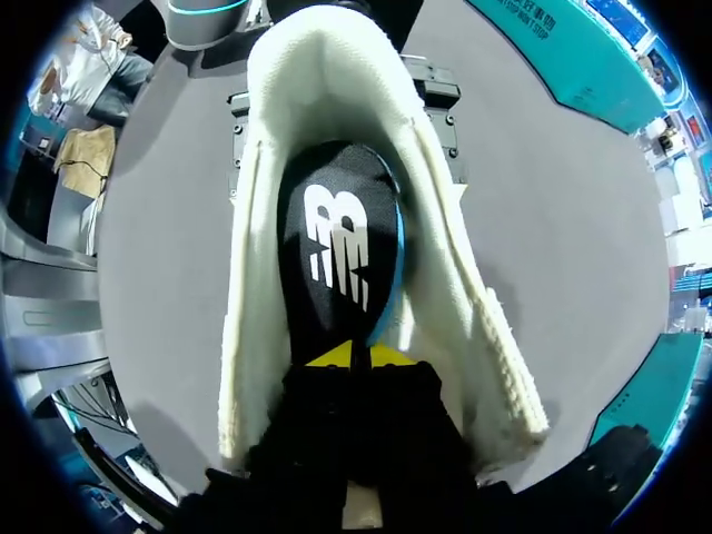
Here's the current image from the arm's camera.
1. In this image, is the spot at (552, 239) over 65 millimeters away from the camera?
yes
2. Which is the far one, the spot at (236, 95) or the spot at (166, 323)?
the spot at (166, 323)
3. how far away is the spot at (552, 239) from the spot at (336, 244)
181 millimeters
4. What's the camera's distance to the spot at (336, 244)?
106 millimeters
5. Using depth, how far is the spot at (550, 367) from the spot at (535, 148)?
202 millimeters
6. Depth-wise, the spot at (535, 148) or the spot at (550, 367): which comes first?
the spot at (550, 367)
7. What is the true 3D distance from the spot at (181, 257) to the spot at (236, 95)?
134 millimeters
